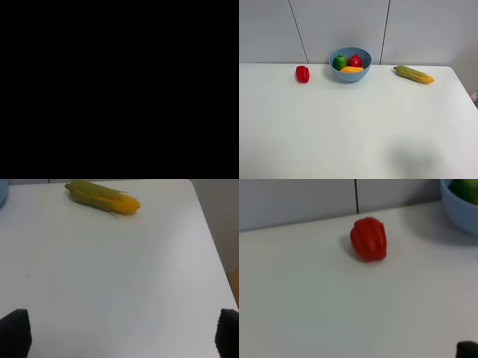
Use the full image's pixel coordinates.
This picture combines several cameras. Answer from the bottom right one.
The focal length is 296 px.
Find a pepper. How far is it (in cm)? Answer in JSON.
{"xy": [368, 239], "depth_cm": 53.6}
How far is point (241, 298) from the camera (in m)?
0.547
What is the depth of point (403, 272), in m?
0.541
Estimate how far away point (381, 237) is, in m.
0.540
